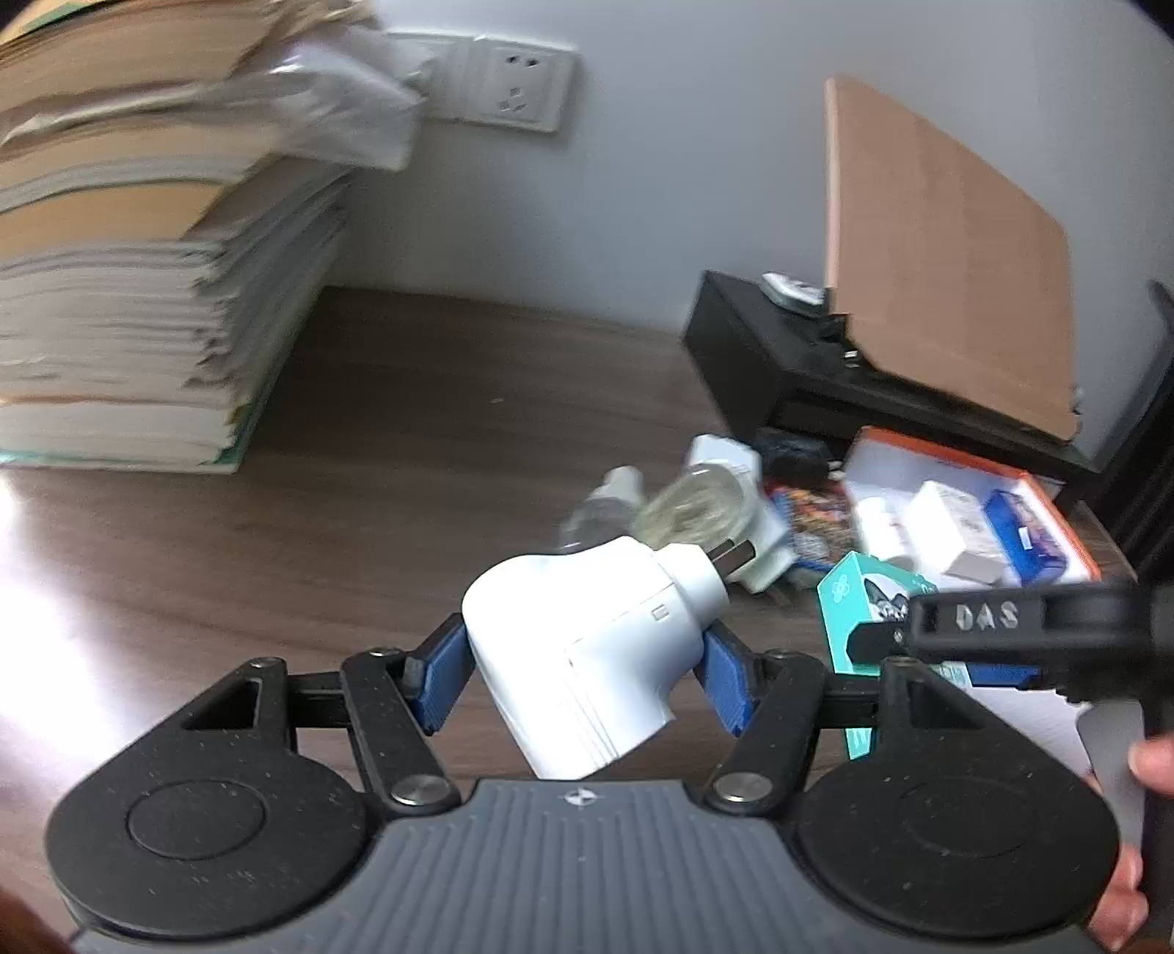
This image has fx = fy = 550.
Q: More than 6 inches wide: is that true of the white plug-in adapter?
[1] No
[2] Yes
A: [1] No
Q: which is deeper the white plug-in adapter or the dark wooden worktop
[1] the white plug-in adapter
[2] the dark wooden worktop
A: [2] the dark wooden worktop
